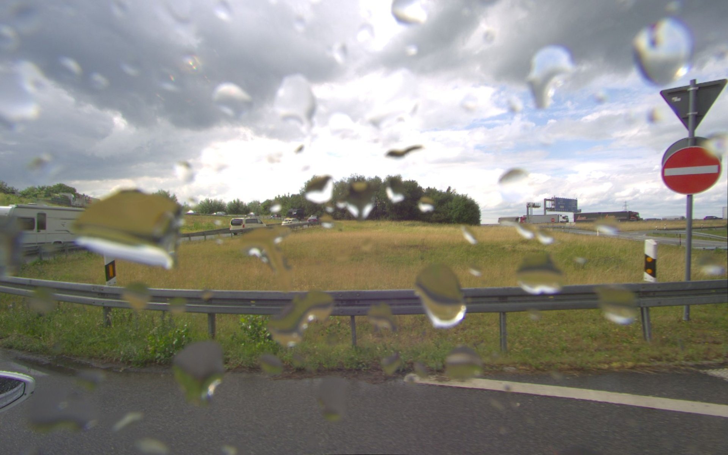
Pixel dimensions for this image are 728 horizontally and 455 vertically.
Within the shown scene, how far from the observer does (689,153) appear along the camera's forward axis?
597 cm

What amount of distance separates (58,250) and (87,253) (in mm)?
1887

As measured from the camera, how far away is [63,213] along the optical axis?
22.8 metres

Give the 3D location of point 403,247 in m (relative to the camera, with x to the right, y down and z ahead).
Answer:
(3.02, 0.98, 29.06)

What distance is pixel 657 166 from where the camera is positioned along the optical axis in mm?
6206

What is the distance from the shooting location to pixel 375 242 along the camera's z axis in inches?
1244

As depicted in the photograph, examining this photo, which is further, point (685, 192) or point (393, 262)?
point (393, 262)

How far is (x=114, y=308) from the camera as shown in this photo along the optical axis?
6055mm

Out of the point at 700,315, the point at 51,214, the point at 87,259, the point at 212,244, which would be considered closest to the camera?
the point at 700,315

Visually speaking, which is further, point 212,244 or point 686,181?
point 212,244

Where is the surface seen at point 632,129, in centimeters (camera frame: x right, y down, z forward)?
(454, -171, 631)

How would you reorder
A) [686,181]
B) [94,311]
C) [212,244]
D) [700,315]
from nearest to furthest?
[686,181] < [700,315] < [94,311] < [212,244]

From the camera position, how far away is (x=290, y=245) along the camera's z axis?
28.9 m

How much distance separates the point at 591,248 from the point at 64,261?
30.4 m

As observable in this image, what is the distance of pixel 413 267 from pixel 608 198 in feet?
48.8

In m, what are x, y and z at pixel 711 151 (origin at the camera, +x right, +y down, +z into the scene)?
(5.40, -1.24, 5.80)

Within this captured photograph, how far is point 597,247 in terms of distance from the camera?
84.6ft

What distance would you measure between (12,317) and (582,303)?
28.0ft

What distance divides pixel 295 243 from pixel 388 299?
22483 mm

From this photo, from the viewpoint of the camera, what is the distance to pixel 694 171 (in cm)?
596

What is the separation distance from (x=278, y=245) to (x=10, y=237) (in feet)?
49.8

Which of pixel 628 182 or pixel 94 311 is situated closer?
pixel 628 182

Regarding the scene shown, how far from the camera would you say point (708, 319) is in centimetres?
623
